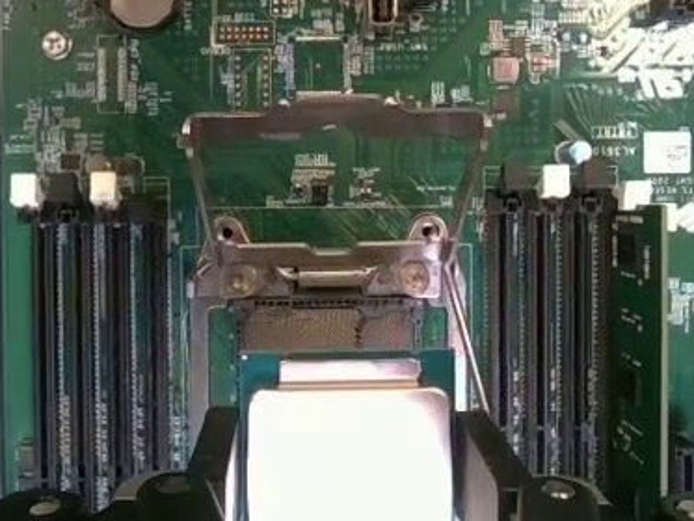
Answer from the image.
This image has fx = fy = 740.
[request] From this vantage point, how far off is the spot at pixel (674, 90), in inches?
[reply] Its depth is about 8.1 in.
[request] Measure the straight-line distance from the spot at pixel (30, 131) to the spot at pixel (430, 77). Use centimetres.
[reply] Estimated: 11.2 cm.
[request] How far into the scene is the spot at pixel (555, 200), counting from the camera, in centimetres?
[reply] Approximately 19.1 cm.
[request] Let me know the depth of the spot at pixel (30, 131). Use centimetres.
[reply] Approximately 19.6 cm.
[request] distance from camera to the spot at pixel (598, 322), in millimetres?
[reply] Roughly 206 mm.
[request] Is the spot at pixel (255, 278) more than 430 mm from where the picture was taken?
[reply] no
